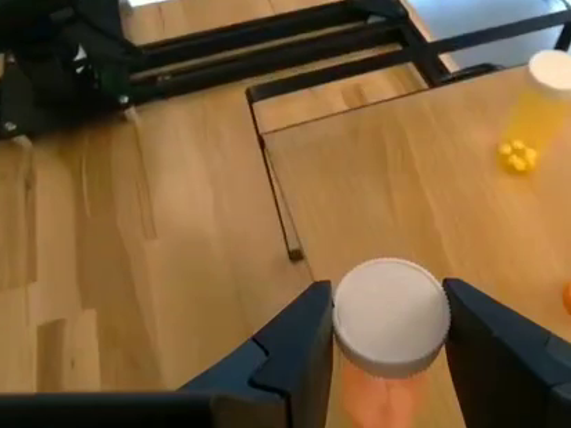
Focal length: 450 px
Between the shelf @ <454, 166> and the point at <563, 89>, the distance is 7.0cm.
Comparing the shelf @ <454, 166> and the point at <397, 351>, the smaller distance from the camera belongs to the point at <397, 351>.
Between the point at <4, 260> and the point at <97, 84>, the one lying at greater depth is the point at <97, 84>.
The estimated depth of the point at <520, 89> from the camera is 26.1cm.
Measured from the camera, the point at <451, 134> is 24.9cm away.
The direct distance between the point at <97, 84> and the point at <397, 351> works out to 47.3cm.
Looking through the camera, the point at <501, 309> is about 8.1cm away.
